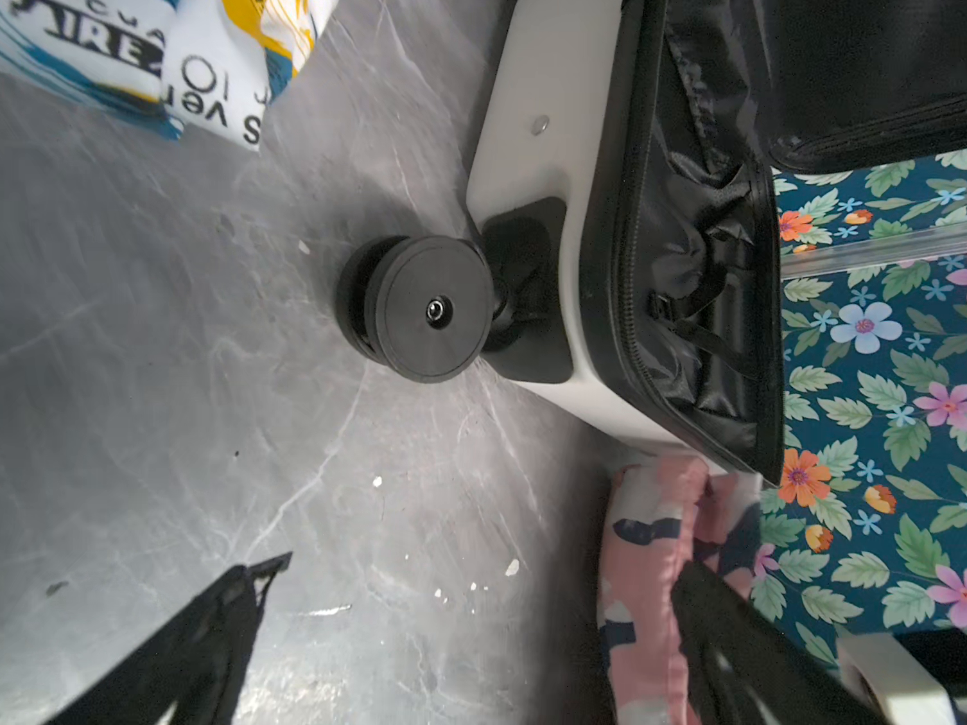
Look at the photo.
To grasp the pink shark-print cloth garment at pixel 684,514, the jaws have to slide right.
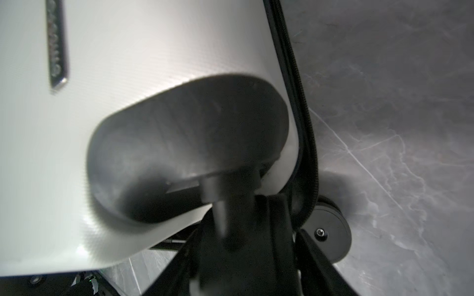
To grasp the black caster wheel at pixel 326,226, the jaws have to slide right.
